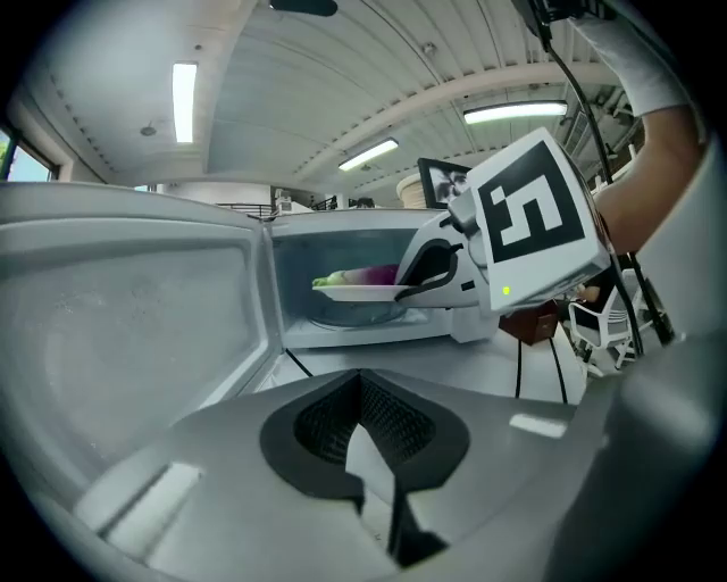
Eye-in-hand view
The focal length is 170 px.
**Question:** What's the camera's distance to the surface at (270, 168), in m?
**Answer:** Roughly 2.704 m.

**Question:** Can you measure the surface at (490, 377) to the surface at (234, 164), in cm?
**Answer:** Roughly 384.1 cm.

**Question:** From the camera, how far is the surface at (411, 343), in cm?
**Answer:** Roughly 31.7 cm.

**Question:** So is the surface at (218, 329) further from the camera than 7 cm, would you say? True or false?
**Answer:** True.

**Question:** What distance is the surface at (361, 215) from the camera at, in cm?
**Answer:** Roughly 25.3 cm.

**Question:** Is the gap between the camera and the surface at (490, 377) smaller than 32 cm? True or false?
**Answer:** True.

